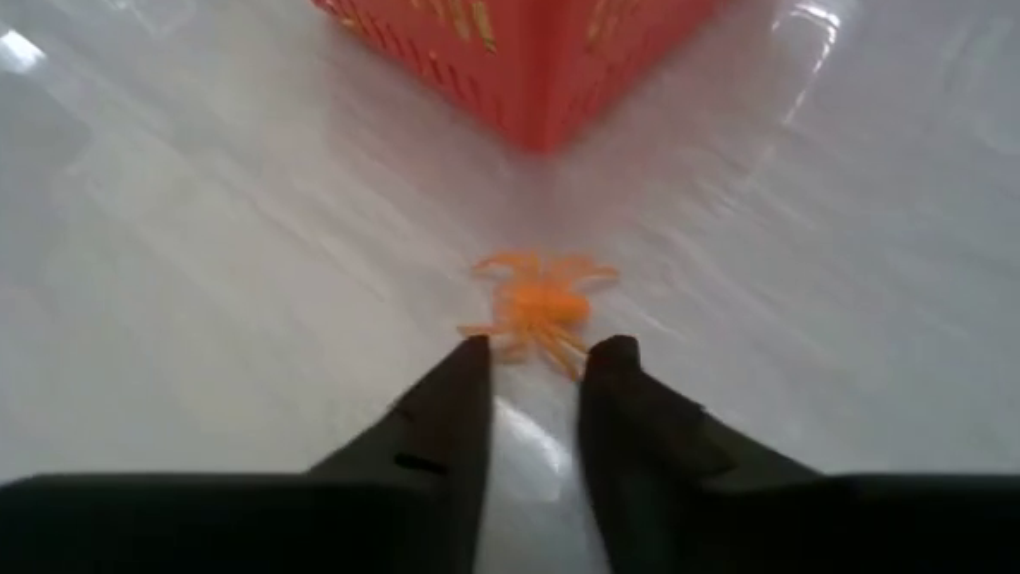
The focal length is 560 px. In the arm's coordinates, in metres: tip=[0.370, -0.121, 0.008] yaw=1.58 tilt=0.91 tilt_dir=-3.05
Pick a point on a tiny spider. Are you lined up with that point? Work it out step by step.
Tiny spider: pixel (538, 311)
Where the gripper would land if lowered straight down: (540, 365)
Error right in the image ≈ 0.000 m
Error up in the image ≈ 0.012 m
Image right, in the arm's axes = (cos(yaw), sin(yaw)) = (cos(1.58), sin(1.58)) = (-0.009, 1.000)
Image up, in the arm's axes = (-sin(yaw), cos(yaw)) = (-1.000, -0.009)
Move = error right · image right + error up · image up = 0.000 · (-0.009, 1.000) + 0.012 · (-1.000, -0.009) = (-0.012, 0.000) m
New position = tip + move = (0.370, -0.121) + (-0.012, 0.000) = (0.358, -0.121) m
Distance to move = √((-0.012)² + 0.000²) = 0.012 m
Lined up (within 0.02 m)? 0.012 < 0.02, so yes
